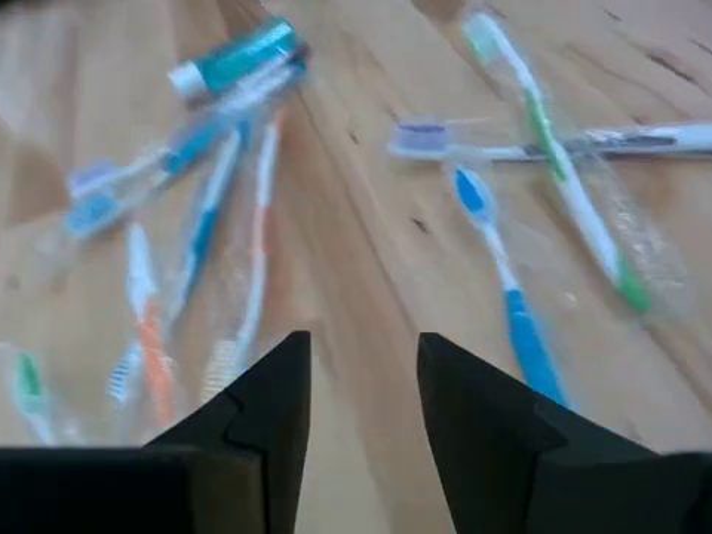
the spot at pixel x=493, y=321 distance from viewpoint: 20 centimeters
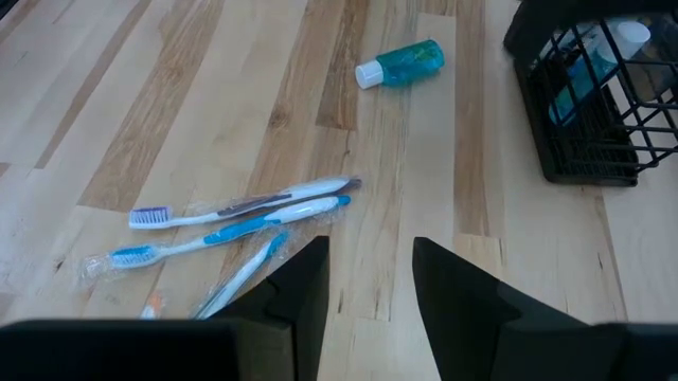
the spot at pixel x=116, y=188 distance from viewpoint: 29 centimeters
